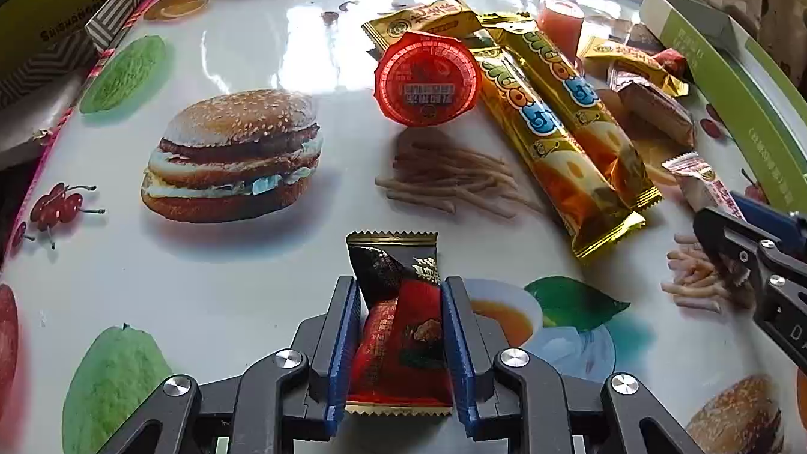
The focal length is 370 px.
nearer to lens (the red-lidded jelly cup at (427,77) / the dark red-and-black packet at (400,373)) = the dark red-and-black packet
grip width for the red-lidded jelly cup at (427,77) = 1.8 inches
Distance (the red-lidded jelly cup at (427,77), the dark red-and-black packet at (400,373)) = 4.7 inches
